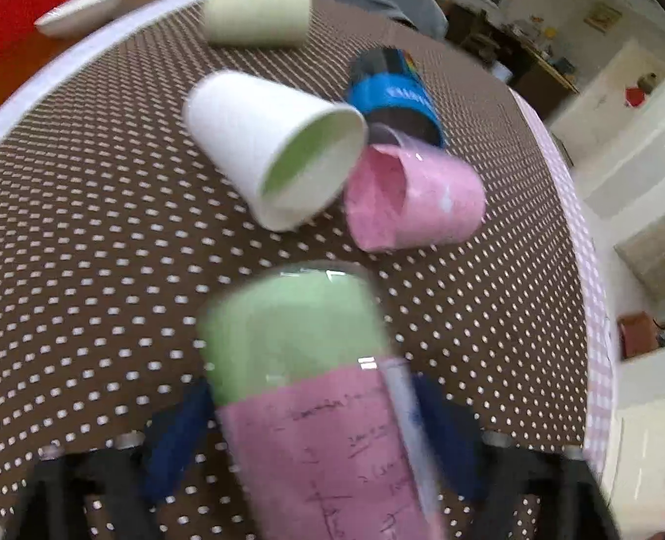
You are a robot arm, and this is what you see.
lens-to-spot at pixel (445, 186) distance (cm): 14.0
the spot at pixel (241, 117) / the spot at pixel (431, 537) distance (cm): 17.7
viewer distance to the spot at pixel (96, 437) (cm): 8.9
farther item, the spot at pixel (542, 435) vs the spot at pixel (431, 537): spot at pixel (542, 435)
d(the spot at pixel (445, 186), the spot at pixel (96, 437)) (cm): 20.7
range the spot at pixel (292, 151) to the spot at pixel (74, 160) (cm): 15.8
